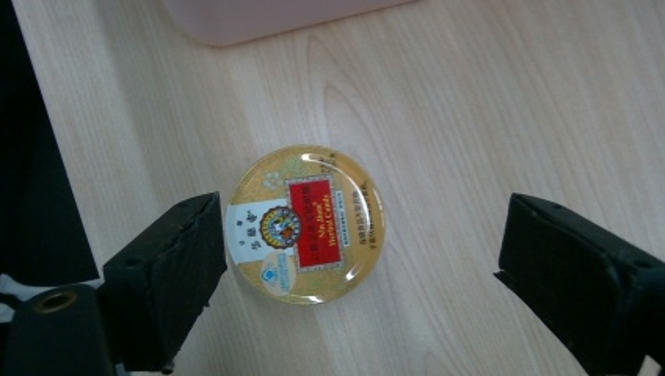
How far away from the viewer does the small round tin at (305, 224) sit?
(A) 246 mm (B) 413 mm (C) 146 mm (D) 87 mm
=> C
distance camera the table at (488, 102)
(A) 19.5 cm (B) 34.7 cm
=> A
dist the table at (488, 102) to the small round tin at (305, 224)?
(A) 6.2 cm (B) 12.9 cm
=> B
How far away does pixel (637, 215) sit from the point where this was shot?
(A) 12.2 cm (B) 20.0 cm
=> B
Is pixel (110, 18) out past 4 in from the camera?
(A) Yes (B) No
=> A
